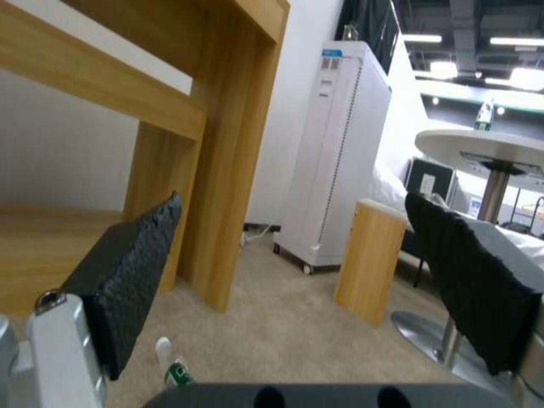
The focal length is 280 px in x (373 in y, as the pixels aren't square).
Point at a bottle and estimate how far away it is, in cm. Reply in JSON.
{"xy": [178, 369], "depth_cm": 54.9}
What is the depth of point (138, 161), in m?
1.034
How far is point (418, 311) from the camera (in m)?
1.673
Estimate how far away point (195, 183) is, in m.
0.992
